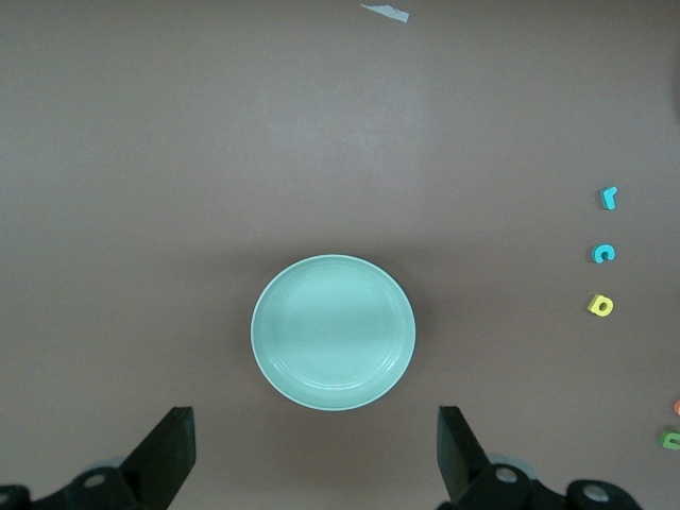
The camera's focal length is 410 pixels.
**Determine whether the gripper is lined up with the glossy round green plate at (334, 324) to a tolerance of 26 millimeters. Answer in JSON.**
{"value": false}

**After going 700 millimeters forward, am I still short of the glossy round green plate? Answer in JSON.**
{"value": false}

